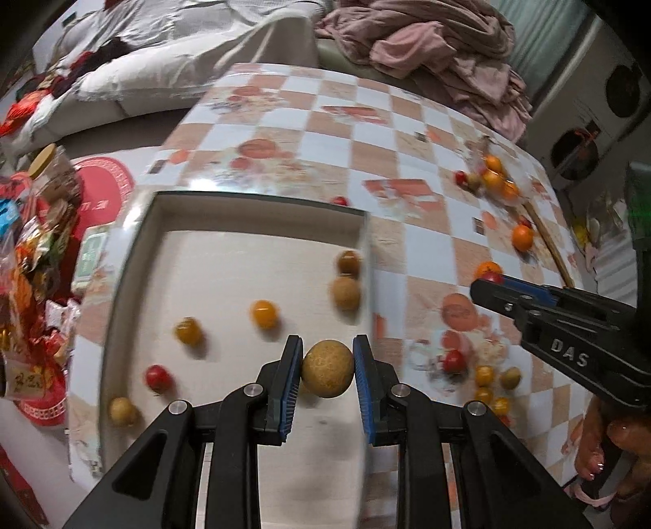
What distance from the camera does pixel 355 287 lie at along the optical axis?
199 mm

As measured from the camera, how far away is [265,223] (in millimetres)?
232

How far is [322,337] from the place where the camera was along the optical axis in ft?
0.661

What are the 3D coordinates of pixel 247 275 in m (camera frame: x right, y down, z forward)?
(-0.070, -0.002, 0.210)

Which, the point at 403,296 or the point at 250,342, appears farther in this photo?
the point at 403,296

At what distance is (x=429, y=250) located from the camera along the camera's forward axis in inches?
10.14

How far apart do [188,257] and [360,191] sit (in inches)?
7.65

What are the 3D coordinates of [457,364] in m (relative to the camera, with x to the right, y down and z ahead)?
(0.117, 0.078, 0.196)

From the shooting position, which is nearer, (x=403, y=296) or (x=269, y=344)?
(x=269, y=344)

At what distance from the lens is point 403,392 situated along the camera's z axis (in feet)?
0.239

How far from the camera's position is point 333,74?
0.376 m

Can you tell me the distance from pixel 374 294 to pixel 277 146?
214 millimetres

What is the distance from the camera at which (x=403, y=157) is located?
31.0 centimetres

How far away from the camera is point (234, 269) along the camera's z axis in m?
0.210

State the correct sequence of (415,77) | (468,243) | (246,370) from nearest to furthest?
(246,370), (468,243), (415,77)

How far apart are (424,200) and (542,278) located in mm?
237

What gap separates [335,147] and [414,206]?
126mm

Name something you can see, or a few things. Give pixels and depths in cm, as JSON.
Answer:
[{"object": "red tomato", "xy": [158, 377], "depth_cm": 14.5}, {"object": "white tray", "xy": [261, 211], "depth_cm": 22.1}, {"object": "tan longan", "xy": [328, 374], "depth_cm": 10.3}]
